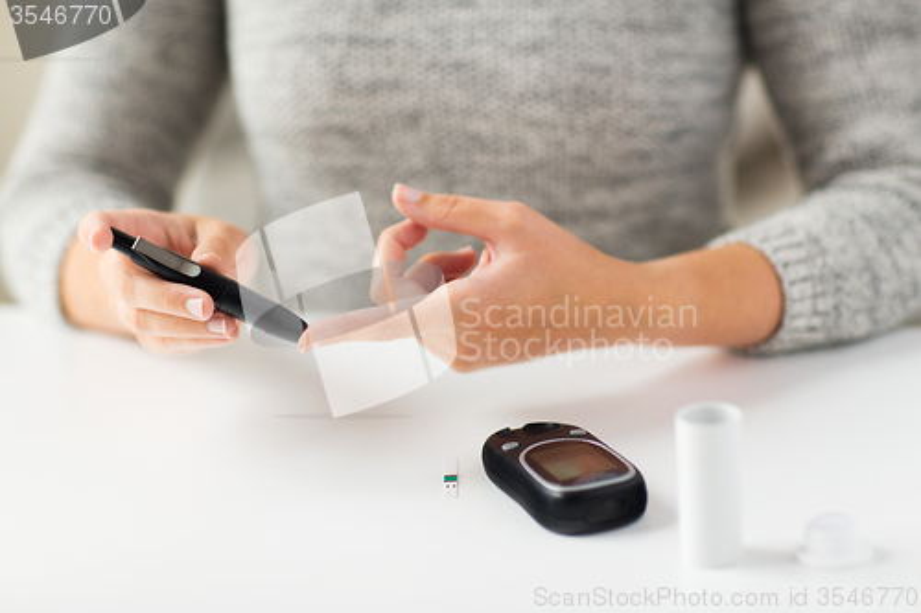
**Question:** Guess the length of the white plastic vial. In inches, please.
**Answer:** About 2.4 inches

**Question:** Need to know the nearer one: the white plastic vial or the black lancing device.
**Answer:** The white plastic vial

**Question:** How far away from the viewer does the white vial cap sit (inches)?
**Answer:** About 14.7 inches

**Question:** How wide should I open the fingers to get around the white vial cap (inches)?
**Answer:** About 1.0 inches

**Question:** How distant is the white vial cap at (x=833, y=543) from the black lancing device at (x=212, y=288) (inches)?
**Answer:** About 11.8 inches

